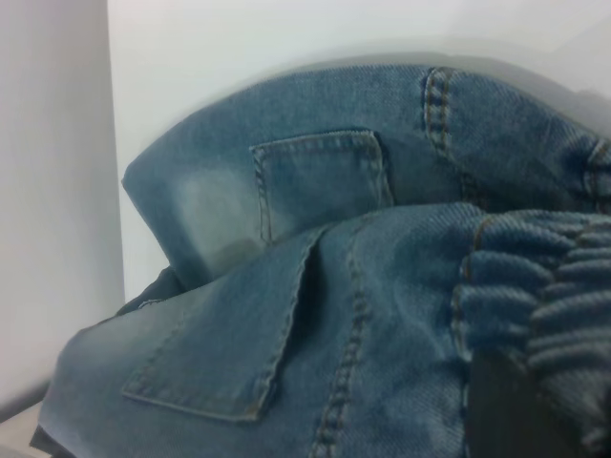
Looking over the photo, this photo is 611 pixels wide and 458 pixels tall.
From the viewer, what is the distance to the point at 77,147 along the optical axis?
23.27 inches

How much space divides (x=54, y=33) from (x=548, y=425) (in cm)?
47.8

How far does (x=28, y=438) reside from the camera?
3.162ft

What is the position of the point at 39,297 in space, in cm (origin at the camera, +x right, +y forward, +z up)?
(-35.2, 79.0, -8.6)

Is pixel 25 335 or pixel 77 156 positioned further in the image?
pixel 25 335

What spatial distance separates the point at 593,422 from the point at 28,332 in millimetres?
876

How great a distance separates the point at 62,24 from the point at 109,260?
1.387 feet

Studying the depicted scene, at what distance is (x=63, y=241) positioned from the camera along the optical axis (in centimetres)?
71.7

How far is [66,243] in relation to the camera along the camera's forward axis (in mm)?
724

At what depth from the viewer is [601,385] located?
106mm

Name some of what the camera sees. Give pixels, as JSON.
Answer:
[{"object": "back pockets", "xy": [320, 182]}]

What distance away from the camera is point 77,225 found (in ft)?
2.319

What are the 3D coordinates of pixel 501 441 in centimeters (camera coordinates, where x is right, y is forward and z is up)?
(3.1, 8.9, -3.2)

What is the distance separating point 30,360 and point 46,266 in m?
0.271

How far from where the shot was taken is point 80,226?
2.335 feet

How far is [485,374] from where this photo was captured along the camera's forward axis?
11.1cm
